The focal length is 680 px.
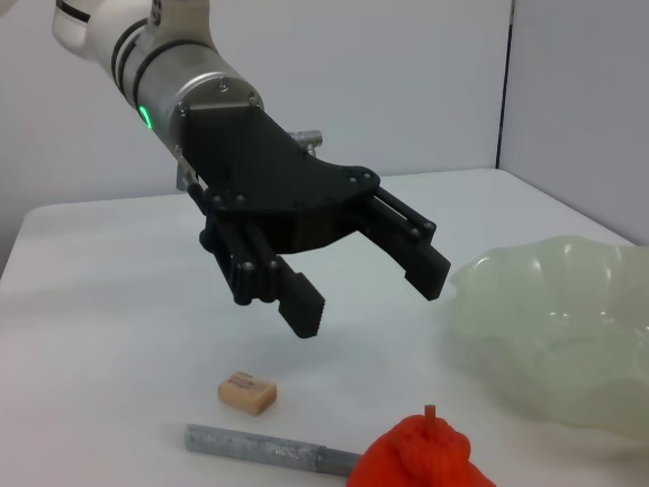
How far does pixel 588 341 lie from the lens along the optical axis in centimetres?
51.0

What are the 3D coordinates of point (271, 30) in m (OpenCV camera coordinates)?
(-0.061, -0.247, 0.796)

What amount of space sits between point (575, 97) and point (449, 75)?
168 millimetres

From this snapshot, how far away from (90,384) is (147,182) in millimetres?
404

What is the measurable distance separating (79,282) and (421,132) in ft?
1.564

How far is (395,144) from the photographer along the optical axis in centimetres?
88.6

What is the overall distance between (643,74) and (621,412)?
39.1 centimetres

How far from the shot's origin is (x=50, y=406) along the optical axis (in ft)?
1.452

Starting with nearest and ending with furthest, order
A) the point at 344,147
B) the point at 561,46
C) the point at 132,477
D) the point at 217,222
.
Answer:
the point at 217,222, the point at 132,477, the point at 561,46, the point at 344,147

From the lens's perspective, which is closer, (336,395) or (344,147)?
(336,395)

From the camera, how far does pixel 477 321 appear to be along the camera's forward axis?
47.8 cm

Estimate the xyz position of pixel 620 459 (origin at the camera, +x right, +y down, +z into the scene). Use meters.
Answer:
(0.171, 0.125, 0.394)

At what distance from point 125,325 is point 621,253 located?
0.392m

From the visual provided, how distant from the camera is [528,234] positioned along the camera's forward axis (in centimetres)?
71.1

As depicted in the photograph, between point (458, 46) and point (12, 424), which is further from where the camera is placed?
point (458, 46)

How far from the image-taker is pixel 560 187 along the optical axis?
0.805m

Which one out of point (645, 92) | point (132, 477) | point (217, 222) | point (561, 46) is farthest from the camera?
point (561, 46)

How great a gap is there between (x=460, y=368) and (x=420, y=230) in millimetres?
178

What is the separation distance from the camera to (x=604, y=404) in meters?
0.382

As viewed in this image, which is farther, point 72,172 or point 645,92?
point 72,172

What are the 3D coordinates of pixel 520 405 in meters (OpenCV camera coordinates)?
(0.127, 0.105, 0.443)

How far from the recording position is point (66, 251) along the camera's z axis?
0.670m

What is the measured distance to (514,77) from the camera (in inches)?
34.24
